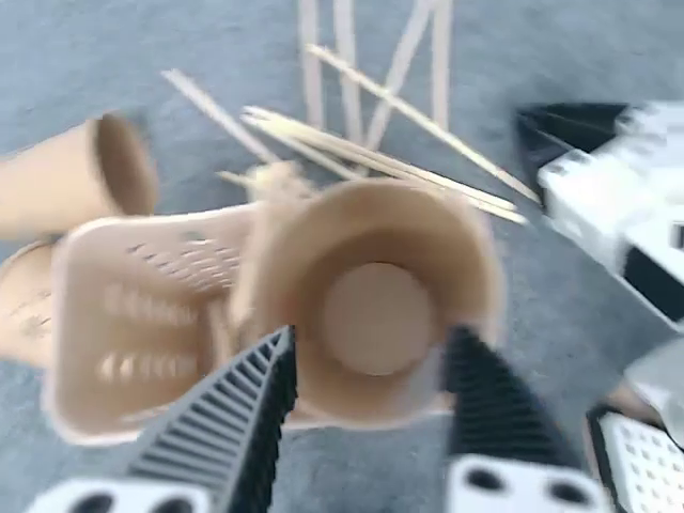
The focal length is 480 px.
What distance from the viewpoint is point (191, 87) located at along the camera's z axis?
34.1 centimetres

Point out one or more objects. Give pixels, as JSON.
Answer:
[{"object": "basket", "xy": [138, 310]}]

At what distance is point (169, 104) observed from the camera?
340 millimetres

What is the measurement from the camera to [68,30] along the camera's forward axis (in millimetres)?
361

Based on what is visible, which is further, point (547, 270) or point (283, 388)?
point (547, 270)

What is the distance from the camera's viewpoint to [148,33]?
35.2 centimetres

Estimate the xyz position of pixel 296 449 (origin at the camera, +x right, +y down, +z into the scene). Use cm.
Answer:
(-2.7, 11.9, 29.5)

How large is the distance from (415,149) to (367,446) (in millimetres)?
192

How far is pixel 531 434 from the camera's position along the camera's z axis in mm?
86

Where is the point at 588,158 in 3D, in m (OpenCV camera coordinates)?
(0.120, -0.046, 0.235)

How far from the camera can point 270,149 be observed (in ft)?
1.079

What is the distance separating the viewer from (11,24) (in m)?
0.370

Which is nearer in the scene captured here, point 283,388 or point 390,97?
point 283,388

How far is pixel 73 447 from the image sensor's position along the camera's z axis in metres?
0.300

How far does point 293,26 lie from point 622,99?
23.0 centimetres

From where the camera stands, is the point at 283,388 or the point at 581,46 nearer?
the point at 283,388

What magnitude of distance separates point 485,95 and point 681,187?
0.154m

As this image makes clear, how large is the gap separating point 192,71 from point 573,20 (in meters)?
0.267
